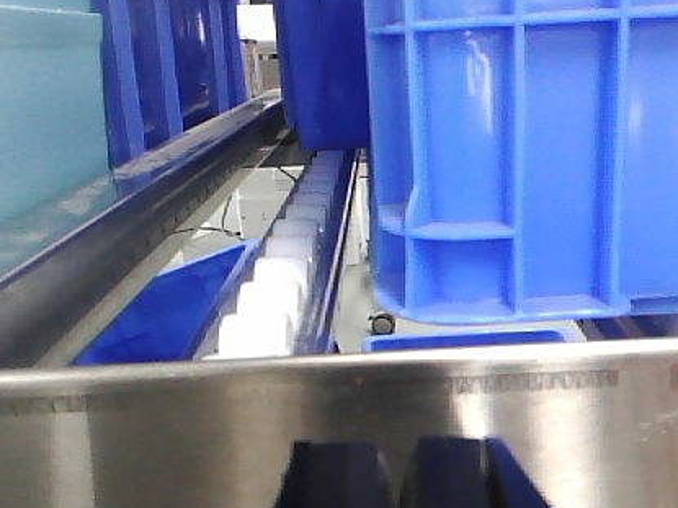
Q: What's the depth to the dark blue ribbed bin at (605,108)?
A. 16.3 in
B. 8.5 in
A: B
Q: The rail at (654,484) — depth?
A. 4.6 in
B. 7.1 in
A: B
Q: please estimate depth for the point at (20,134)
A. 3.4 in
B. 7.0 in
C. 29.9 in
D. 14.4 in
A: D
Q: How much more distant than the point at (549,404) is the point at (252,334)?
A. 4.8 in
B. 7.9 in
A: A
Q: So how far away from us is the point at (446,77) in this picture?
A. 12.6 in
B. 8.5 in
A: B
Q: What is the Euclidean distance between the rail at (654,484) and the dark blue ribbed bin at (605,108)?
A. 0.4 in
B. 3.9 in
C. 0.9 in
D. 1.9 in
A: B
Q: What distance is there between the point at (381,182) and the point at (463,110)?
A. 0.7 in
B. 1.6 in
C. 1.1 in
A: B
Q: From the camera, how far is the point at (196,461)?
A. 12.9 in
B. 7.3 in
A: B
